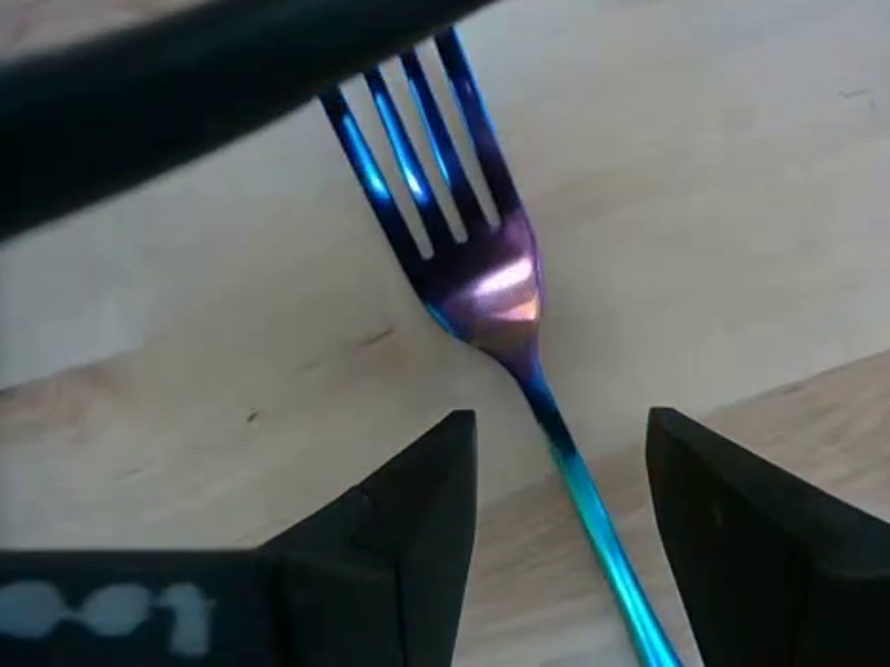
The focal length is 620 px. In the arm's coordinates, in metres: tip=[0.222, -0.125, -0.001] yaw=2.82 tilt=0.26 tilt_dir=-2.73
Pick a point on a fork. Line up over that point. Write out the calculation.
Fork: pixel (481, 284)
Where the gripper would land: (552, 415)
Error right in the picture ≈ -0.014 m
Error up in the picture ≈ 0.026 m
Picture right, in the arm's axes = (cos(yaw), sin(yaw)) = (cos(2.82), sin(2.82)) = (-0.949, 0.316)
Picture up, in the arm's axes = (-sin(yaw), cos(yaw)) = (-0.316, -0.949)
Move = error right × picture right + error up × picture up = -0.014 × (-0.949, 0.316) + 0.026 × (-0.316, -0.949) = (0.005, -0.029) m
Goal = tip + move = (0.222, -0.125) + (0.005, -0.029) = (0.227, -0.154) m
Distance to move = √(0.005² + (-0.029)²) = 0.029 m
Already lined up (within 0.02 m)? 0.029 ≥ 0.02, so no
